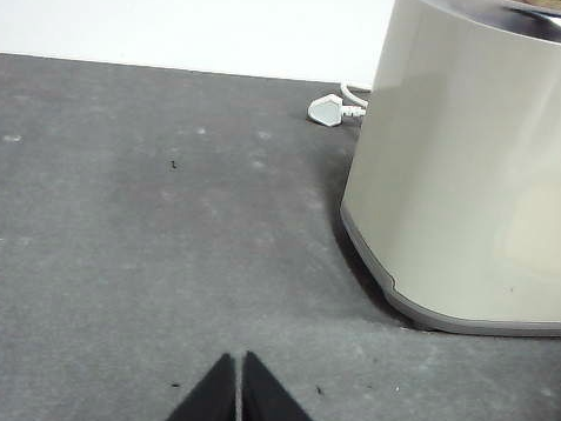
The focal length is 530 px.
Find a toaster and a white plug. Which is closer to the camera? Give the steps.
Toaster: pixel (474, 206), depth ≈ 26.7 cm
White plug: pixel (328, 109), depth ≈ 60.3 cm
Comparison: 26.7 < 60.3
Answer: toaster
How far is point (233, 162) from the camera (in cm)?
49.5
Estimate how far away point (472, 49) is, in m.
0.243
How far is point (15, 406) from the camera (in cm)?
24.8
